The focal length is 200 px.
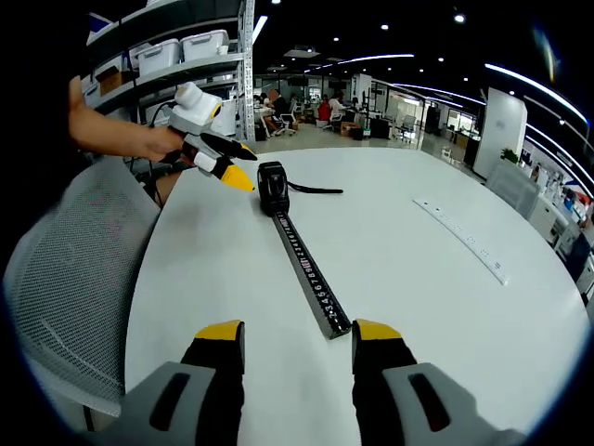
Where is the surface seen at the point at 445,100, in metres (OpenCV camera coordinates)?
(4.597, -4.055, 3.872)

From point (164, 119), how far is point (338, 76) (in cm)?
600.3

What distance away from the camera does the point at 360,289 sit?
0.228 m

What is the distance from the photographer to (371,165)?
58.4 centimetres

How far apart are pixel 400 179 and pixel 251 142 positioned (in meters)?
0.862

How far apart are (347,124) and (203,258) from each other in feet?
16.204

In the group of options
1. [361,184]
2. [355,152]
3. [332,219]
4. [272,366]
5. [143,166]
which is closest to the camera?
[272,366]

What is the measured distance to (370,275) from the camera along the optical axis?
0.804 ft

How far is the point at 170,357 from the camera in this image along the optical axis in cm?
14.4

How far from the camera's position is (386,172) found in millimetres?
547

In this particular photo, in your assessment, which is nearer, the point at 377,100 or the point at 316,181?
the point at 316,181

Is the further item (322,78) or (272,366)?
(322,78)

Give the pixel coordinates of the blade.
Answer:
[306, 269]

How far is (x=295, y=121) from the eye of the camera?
414.8cm

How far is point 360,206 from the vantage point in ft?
1.251

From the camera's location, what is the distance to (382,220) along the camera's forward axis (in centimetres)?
34.4

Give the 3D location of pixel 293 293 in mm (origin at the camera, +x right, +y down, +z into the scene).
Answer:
(-8, 76, 225)

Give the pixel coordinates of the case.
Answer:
(271, 186)

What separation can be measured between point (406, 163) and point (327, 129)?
4849mm
